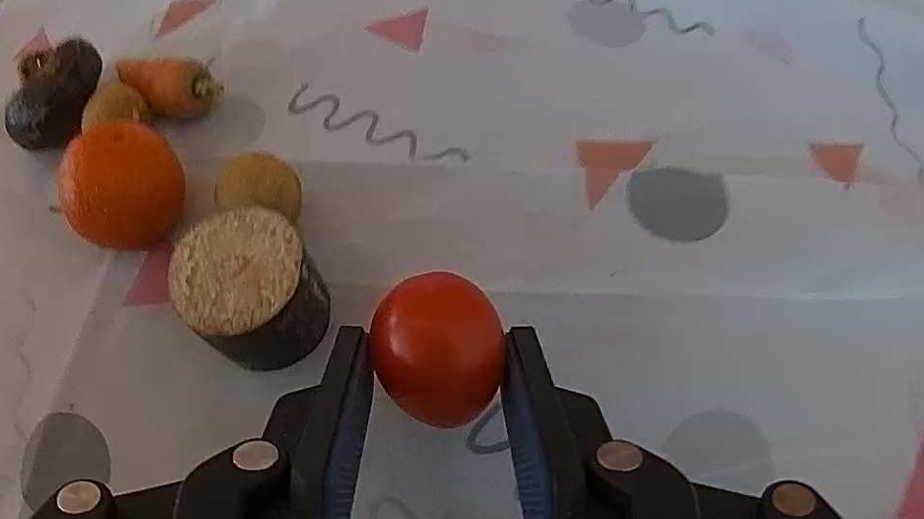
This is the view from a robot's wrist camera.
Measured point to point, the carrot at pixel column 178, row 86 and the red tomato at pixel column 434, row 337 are 13.2 cm apart.
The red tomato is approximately 2.9 cm in width.
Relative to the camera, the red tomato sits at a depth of 10.6 cm.
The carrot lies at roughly 18.4 cm from the camera.
